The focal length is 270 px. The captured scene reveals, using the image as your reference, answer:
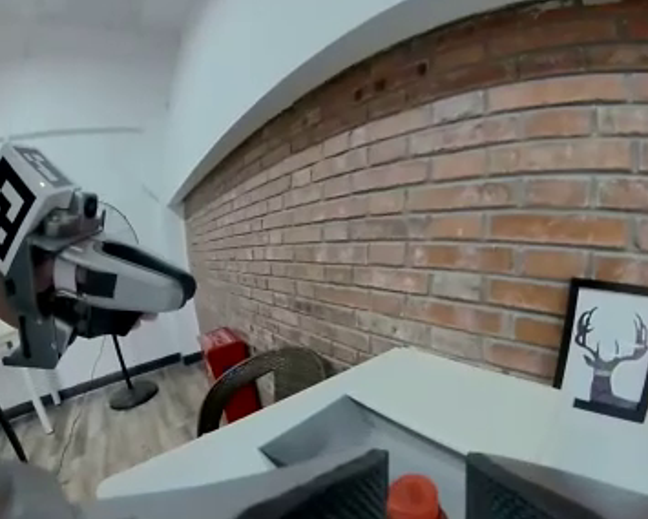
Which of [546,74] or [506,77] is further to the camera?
[506,77]

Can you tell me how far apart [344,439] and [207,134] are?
1390 millimetres

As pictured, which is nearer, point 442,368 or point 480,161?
point 442,368

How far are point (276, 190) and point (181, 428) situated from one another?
5.046 feet

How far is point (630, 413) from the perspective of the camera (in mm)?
180

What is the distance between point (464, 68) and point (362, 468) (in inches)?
25.05

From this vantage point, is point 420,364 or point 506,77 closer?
point 420,364

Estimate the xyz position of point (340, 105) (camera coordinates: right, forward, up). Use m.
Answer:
(0.023, 0.756, 0.425)

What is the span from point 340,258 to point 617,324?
0.656 metres

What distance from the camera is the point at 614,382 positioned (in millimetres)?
213

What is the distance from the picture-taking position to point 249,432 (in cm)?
36.8

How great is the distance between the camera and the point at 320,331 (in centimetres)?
89.1

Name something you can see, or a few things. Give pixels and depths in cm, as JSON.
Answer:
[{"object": "bottle", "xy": [413, 510], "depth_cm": 10.7}]

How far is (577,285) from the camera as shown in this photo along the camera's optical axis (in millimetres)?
289

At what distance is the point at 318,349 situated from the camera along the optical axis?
91.5cm

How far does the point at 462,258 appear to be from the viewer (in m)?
0.473

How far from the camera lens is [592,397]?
23.4cm

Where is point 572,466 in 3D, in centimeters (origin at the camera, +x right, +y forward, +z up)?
(25.8, 16.2, -22.8)
